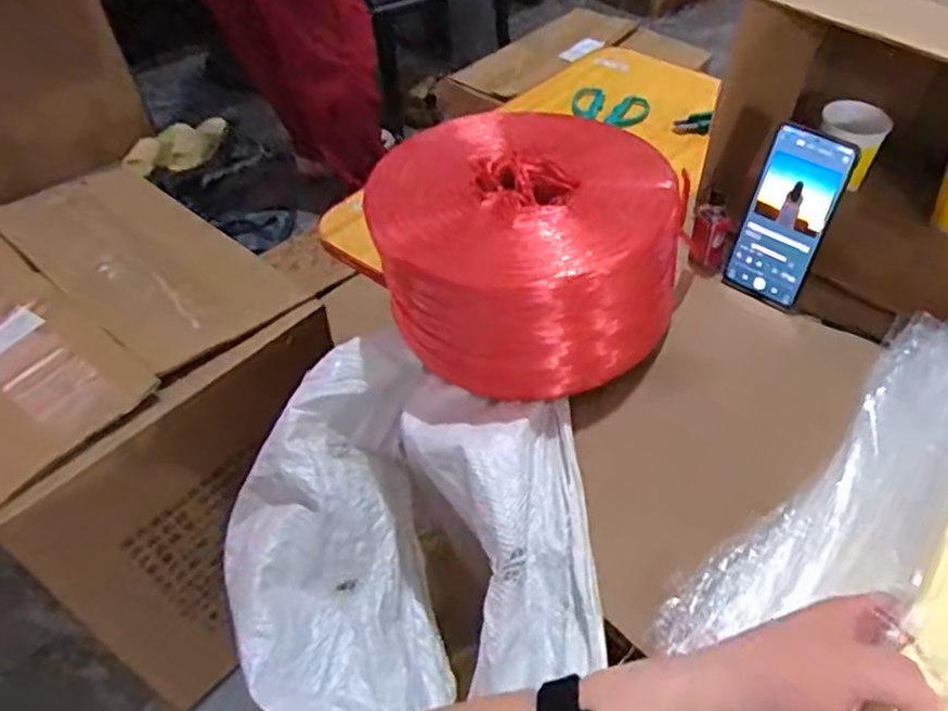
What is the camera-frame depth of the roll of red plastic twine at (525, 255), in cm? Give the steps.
Edge pixels: (363, 214), (685, 214)
Real span parallel to the image plane ≈ 28.5 cm
Span in the image = 685 - 363 = 322 px
Focal length ≈ 730 px
Depth = focal length × real span / span in the image = 730 × 28.5 / 322 = 64.6 cm
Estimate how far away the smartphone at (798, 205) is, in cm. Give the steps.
Edge pixels: (823, 134), (757, 298)
Real span parallel to the image plane ≈ 16.0 cm
Span in the image = √((823 - 757)² + (298 - 134)²) = 177 px
Depth = focal length × real span / span in the image = 730 × 16.0 / 177 = 66.0 cm
